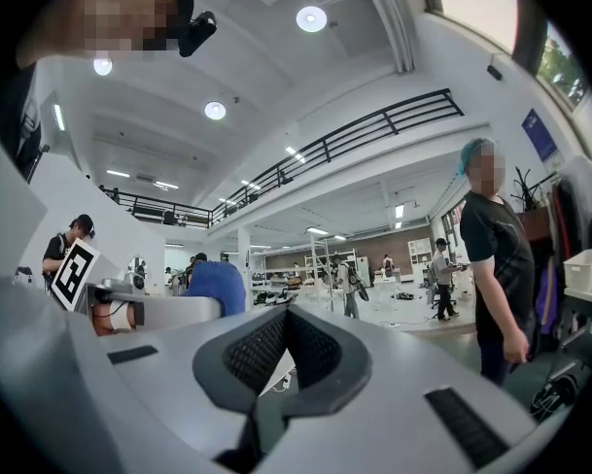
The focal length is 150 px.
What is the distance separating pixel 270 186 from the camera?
12.473 feet

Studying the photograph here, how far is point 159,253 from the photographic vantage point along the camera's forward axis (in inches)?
110.33

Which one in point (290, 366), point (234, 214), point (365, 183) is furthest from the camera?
point (234, 214)

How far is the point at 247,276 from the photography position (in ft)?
12.085

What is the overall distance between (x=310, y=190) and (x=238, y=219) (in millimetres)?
2345

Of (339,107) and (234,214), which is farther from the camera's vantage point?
(234,214)

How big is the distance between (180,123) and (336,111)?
4.879 meters

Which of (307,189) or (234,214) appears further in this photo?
(234,214)

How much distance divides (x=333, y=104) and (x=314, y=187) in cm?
242.3

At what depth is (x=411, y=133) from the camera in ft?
4.961

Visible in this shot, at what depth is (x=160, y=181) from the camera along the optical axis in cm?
559.4

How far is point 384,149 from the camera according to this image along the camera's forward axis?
5.803ft

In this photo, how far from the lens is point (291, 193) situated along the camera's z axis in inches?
112.83

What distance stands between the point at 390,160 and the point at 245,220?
11.294 ft

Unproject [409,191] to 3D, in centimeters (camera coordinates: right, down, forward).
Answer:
(286.2, -112.0, 308.5)

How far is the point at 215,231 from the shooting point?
190.30 inches

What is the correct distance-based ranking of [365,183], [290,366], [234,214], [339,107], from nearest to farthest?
[290,366] → [365,183] → [339,107] → [234,214]

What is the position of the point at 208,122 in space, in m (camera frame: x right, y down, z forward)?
(-2.804, -3.698, 3.556)

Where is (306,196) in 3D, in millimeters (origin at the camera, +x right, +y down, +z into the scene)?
(199, -746, 2648)

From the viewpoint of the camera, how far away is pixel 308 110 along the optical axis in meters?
3.085

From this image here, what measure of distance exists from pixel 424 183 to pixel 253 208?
4128 mm

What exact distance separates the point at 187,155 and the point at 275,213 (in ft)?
16.617

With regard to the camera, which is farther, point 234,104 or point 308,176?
point 234,104
